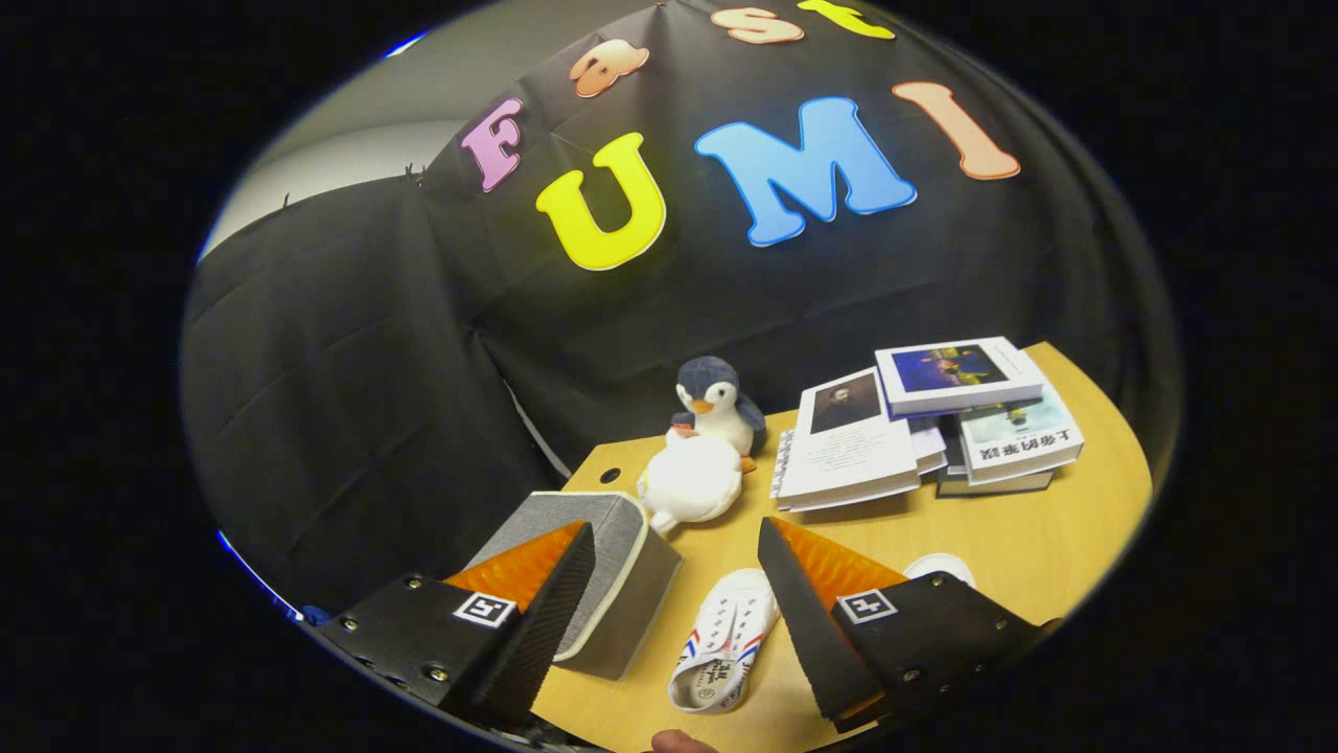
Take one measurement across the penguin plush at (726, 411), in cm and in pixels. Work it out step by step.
Real span: about 15.6 cm
Opposite edges: (678, 392), (765, 428)
Span in the image = sqrt((765 - 678)^2 + (428 - 392)^2) = 94 px
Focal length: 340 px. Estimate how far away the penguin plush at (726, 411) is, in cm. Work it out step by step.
Distance from the camera = focal length * real span / span in the image = 340 * 15.6 / 94 = 56.4 cm
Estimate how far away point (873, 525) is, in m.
0.352
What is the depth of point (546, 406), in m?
1.096
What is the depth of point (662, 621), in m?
0.344
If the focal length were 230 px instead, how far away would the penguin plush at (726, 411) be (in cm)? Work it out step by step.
Distance from the camera = focal length * real span / span in the image = 230 * 15.6 / 94 = 38.2 cm
